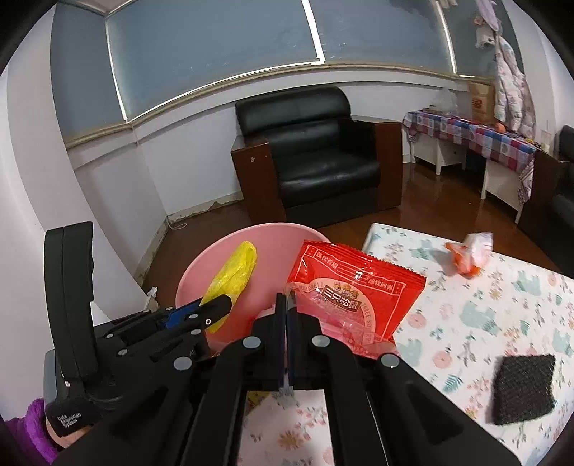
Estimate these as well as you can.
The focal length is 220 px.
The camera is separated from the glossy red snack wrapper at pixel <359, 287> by 5.6 in.
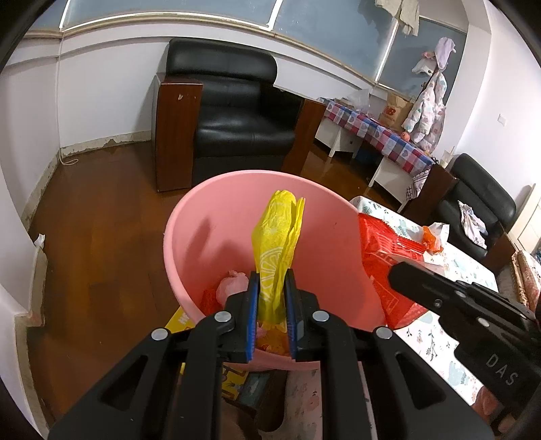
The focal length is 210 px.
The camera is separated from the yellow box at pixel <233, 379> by 10.2 in.
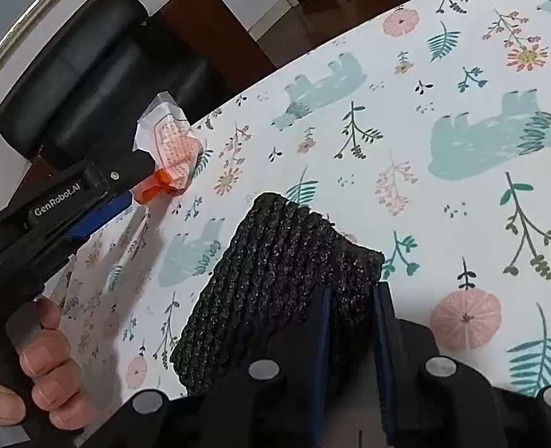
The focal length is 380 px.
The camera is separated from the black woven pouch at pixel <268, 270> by 5.7 in.
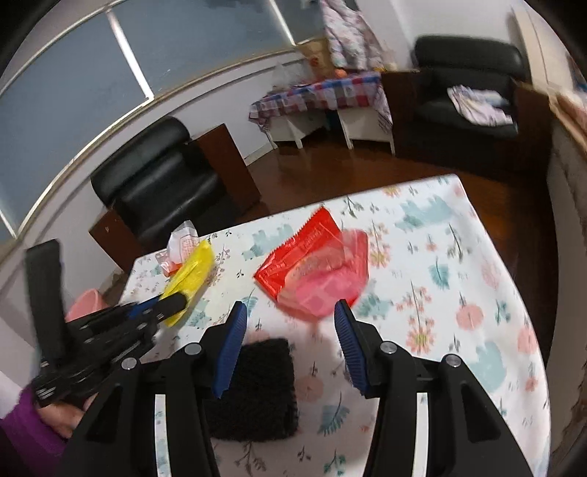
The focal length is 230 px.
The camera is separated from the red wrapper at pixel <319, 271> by 7.2 in.
